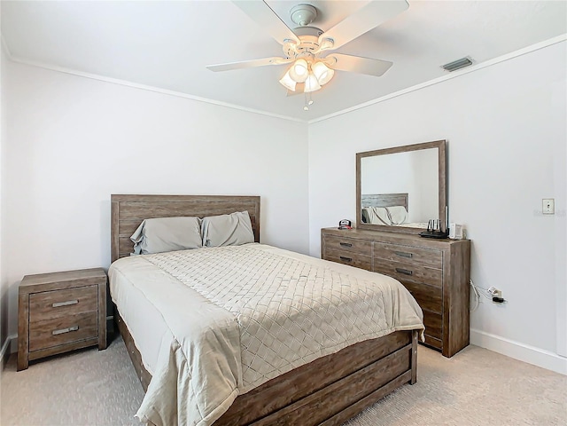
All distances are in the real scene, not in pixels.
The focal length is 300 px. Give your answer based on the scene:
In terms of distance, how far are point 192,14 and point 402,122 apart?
237 centimetres

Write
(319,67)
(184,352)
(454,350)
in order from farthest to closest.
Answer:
(454,350) → (319,67) → (184,352)

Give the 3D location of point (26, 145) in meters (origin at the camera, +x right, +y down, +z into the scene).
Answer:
(-2.25, -0.59, 2.62)

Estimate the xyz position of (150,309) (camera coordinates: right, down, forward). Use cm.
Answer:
(-71, 51, 158)

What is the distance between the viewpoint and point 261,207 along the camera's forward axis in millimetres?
4133

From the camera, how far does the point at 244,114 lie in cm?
393

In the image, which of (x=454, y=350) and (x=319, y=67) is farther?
(x=454, y=350)

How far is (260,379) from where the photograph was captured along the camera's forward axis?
1341 millimetres

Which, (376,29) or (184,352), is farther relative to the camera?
(376,29)

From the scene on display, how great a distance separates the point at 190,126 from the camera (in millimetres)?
3510

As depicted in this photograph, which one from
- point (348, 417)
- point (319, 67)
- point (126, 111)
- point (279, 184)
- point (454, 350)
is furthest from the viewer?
point (279, 184)

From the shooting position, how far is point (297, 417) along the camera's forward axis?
4.89 feet

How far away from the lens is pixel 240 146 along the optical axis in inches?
154

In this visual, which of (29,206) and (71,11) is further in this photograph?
(29,206)

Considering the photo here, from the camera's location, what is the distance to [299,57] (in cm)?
195

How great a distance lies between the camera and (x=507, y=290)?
2.52m

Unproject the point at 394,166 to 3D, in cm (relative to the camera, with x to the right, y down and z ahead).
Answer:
(125, -52, 338)

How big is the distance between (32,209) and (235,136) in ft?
7.29

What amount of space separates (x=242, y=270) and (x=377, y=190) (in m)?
2.09

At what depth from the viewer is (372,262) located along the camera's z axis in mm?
3098

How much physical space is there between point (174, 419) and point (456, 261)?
2.35m

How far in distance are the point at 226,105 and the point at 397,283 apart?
9.55ft

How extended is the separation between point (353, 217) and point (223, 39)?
2560 millimetres
